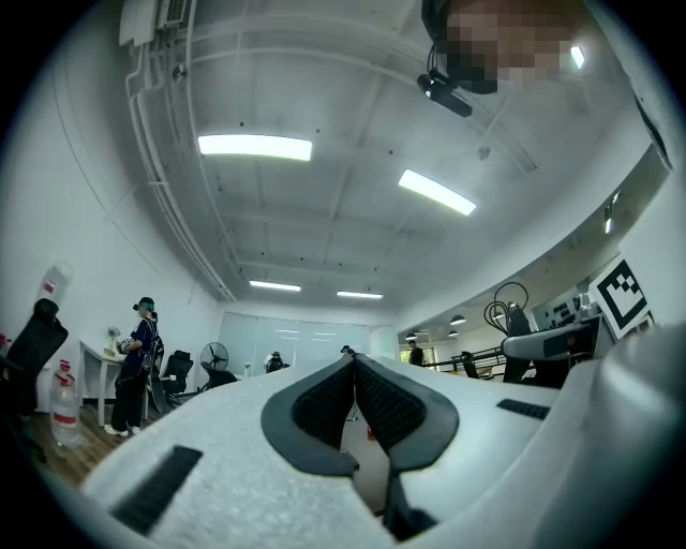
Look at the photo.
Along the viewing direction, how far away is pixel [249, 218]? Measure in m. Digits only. 2.80
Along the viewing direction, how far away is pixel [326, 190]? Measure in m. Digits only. 2.65
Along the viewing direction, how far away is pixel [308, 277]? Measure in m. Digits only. 4.70
